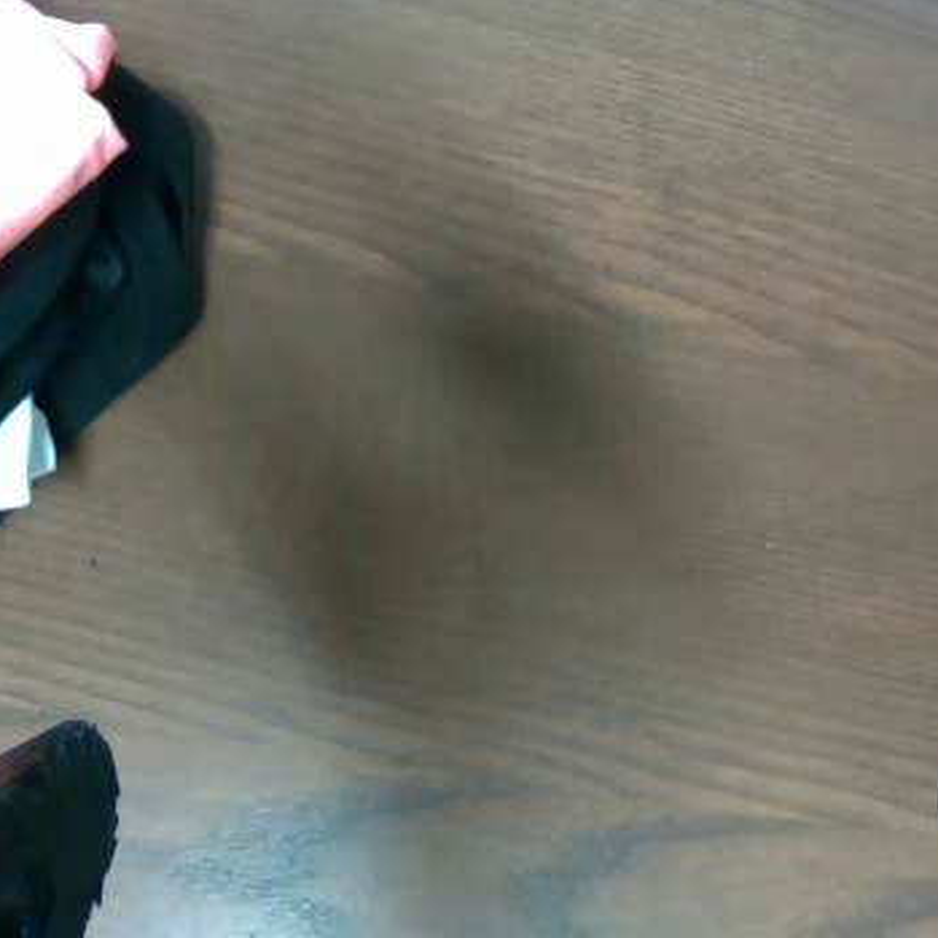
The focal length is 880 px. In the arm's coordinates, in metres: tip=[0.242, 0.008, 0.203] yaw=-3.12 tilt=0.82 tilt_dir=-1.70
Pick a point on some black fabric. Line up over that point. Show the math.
Black fabric: pixel (81, 307)
Spot straight below the gripper: (410, 772)
Error right in the picture ≈ -0.116 m
Error up in the picture ≈ 0.143 m
Picture right, in the arm's axes = (cos(yaw), sin(yaw)) = (cos(-3.12), sin(-3.12)) = (-1.000, -0.022)
Picture up, in the arm's axes = (-sin(yaw), cos(yaw)) = (0.022, -1.000)
Move = error right * picture right + error up * picture up = -0.116 * (-1.000, -0.022) + 0.143 * (0.022, -1.000) = (0.119, -0.140) m
Target = tip + move = (0.242, 0.008) + (0.119, -0.140) = (0.361, -0.132) m
Length of the move = sqrt(0.119^2 + (-0.140)^2) = 0.184 m
Lined up before the move (within 0.02 m)? 0.184 >= 0.02, so no
